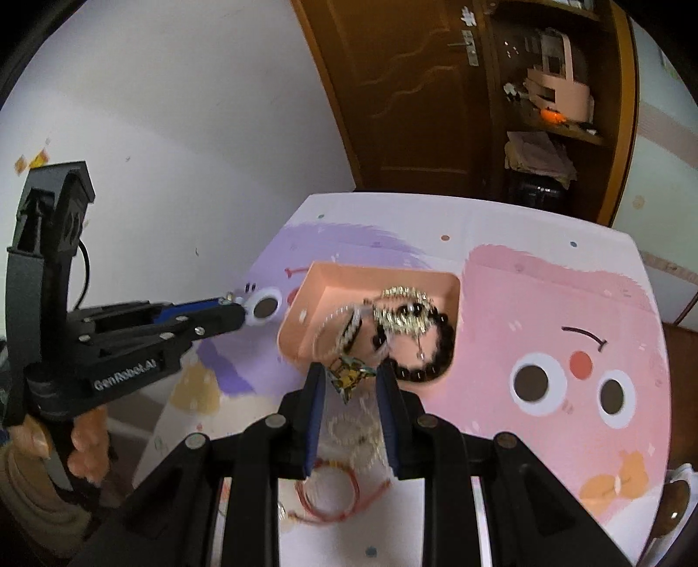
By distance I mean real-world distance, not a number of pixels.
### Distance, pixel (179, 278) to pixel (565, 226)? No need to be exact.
~98 centimetres

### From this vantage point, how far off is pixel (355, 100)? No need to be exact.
Somewhere near 115 centimetres.

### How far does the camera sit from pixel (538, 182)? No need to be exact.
About 77 centimetres from the camera.

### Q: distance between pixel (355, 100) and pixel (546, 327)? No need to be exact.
They're about 145 centimetres apart.

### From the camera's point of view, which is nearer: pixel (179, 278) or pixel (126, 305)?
Pixel (126, 305) is closer to the camera.

